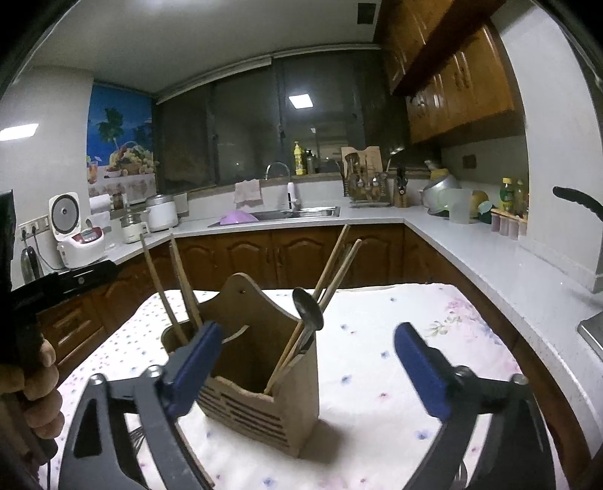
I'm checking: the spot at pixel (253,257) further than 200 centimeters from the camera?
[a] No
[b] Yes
a
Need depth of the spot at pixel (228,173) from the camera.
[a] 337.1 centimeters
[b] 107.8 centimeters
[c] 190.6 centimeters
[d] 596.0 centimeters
c
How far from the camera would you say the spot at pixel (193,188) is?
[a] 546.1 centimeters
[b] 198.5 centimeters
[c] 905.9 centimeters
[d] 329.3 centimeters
b
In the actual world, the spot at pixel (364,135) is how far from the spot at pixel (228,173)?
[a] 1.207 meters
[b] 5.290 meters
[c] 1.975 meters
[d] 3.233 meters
a
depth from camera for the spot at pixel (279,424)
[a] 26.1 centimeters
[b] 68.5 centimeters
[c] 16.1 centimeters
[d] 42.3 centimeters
c
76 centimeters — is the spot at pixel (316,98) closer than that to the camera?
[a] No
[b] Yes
a
